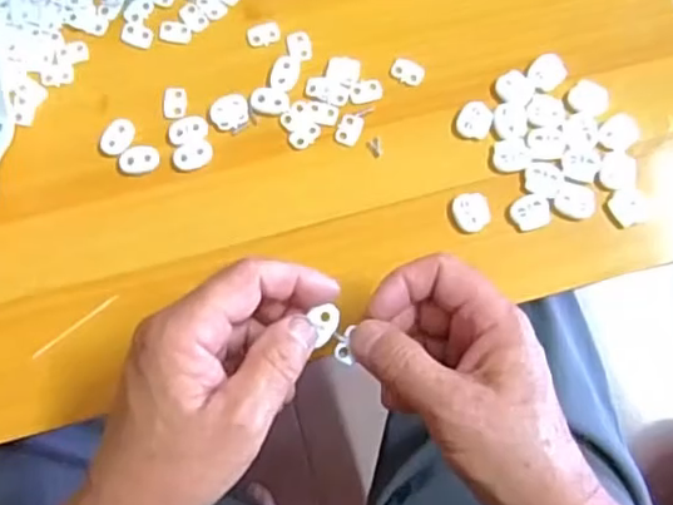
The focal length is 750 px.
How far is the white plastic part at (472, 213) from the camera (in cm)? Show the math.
Edge pixels: (469, 192), (469, 234)
True span ≈ 2.4 cm
Apparent span = 234 − 192 = 42 px
Distance = focal length × true span / apparent span = 750 × 2.4 / 42 = 42.9 cm
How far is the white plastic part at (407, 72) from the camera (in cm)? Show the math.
Edge pixels: (391, 65), (423, 78)
True span ≈ 2.1 cm
Apparent span = √((423 − 391)² + (78 − 65)²) = 35 px
Distance = focal length × true span / apparent span = 750 × 2.1 / 35 = 45.0 cm
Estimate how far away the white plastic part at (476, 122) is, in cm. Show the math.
Edge pixels: (454, 120), (492, 120)
True span ≈ 2.3 cm
Apparent span = 492 − 454 = 38 px
Distance = focal length × true span / apparent span = 750 × 2.3 / 38 = 45.4 cm
